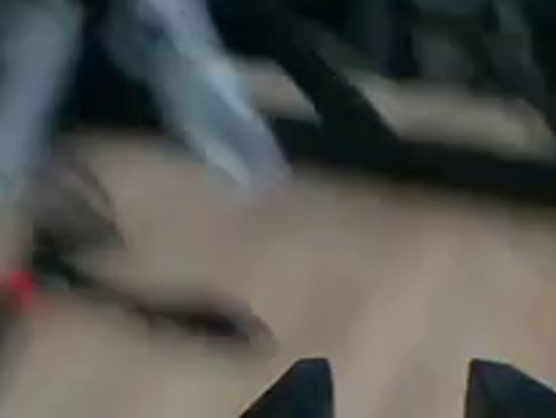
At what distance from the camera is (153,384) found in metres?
0.42

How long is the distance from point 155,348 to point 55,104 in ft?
0.93

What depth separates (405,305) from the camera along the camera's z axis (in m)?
0.48

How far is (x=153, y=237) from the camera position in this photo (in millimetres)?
544

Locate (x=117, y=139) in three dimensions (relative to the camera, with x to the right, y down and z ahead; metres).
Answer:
(-0.120, -0.052, 0.685)

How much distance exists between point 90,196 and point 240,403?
238 mm

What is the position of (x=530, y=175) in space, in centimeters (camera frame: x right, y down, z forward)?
(16.9, -2.3, 58.5)

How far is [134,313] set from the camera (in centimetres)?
46.9

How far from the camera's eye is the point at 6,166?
610 millimetres

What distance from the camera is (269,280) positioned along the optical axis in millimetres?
498

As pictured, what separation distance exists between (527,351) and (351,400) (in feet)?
0.33

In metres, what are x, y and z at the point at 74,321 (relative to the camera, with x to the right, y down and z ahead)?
(-0.104, 0.059, 0.461)

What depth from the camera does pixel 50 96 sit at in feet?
2.11

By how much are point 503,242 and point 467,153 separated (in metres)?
0.09

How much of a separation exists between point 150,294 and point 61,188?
15.5 centimetres

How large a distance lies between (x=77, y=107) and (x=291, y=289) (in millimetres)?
267

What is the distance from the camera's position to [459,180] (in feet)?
1.97

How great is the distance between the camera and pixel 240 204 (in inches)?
22.97
